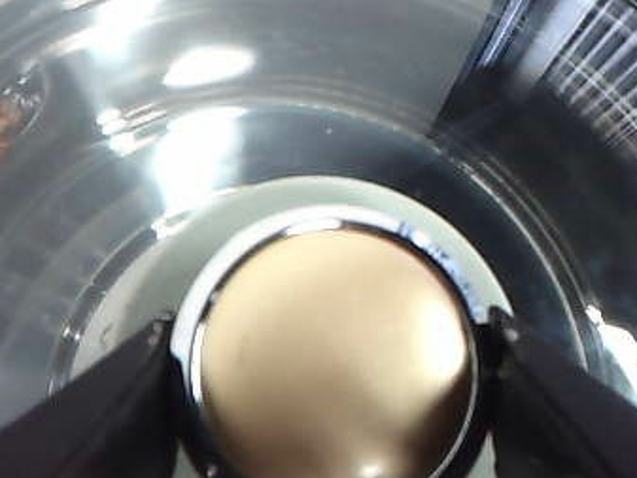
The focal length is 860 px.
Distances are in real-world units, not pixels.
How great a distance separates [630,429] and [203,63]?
0.434 feet

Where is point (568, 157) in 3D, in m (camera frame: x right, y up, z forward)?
(0.058, 0.019, 0.198)

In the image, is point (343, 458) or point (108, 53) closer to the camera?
point (343, 458)

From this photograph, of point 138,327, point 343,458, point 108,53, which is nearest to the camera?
point 343,458

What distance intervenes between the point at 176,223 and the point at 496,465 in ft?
0.30

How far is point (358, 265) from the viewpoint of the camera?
0.11 metres

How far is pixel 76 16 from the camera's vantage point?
0.19 m

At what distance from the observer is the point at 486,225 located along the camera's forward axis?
0.20 m

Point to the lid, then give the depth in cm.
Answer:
(282, 51), 19.8 cm

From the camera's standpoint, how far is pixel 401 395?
0.363 ft

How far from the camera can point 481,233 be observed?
7.87 inches

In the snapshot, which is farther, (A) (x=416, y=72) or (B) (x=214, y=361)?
(A) (x=416, y=72)

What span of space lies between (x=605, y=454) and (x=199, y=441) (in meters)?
0.05

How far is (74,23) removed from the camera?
18.6 centimetres

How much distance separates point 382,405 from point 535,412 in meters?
0.02

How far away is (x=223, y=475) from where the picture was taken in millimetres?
111

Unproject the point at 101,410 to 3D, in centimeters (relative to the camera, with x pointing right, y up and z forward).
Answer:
(-2.5, -1.9, 10.1)

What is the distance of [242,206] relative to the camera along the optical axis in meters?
0.15
